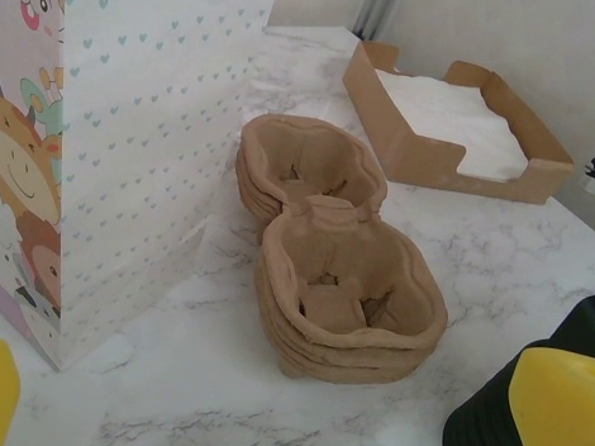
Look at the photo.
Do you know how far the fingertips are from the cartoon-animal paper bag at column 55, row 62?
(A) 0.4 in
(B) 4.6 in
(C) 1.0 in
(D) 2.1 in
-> (B) 4.6 in
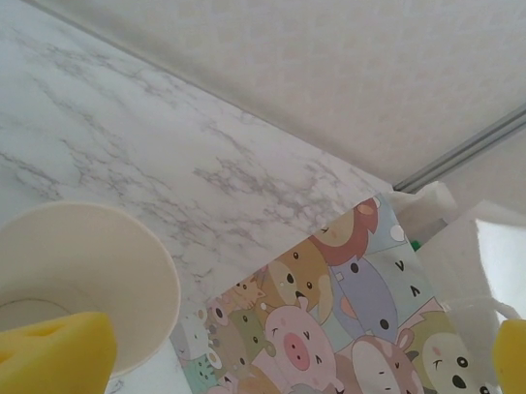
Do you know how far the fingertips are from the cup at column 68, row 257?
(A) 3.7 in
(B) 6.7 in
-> (B) 6.7 in
